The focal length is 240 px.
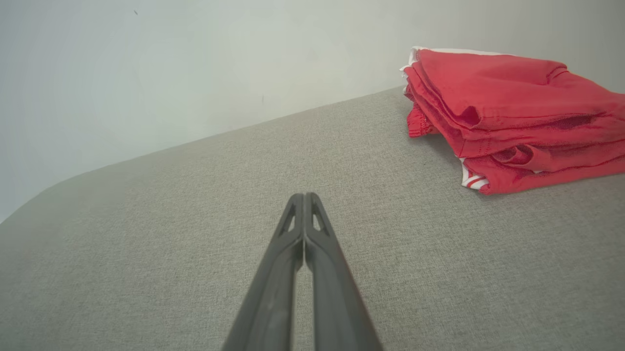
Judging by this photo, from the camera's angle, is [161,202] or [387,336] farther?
[161,202]

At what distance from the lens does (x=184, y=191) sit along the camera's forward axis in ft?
1.032

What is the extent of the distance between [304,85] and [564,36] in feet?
2.012

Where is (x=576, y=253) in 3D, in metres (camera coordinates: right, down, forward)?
(0.176, 0.040, 0.152)

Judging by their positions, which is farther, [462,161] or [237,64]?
[237,64]

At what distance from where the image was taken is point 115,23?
491mm

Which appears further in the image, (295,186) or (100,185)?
(100,185)

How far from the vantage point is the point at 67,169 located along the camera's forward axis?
27.49 inches

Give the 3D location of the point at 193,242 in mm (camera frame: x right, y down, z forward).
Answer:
(-121, 48, 243)

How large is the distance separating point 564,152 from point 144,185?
0.489 m

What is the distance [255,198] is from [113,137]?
2.086 ft

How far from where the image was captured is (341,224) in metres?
0.213

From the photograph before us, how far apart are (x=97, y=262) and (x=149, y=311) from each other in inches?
4.49

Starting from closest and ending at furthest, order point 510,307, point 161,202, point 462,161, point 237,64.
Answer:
point 510,307 < point 462,161 < point 161,202 < point 237,64

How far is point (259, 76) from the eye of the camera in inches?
22.43

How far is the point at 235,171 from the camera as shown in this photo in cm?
32.1

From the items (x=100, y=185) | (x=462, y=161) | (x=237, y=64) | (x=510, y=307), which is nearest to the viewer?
(x=510, y=307)

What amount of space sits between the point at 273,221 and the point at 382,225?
10.3cm

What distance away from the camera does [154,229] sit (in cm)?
27.1

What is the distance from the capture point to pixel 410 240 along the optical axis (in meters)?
0.187

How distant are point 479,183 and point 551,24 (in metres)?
0.625

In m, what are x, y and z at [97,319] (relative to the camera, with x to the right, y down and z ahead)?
(-0.196, 0.114, 0.209)

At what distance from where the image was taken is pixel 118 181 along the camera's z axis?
394mm
